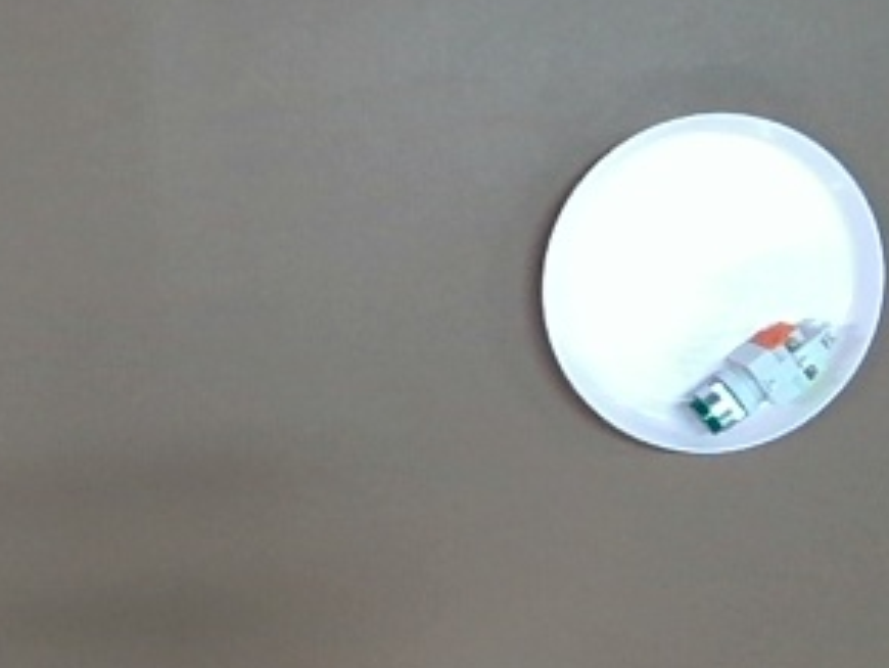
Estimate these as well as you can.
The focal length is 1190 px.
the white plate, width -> approximately 18.4 centimetres
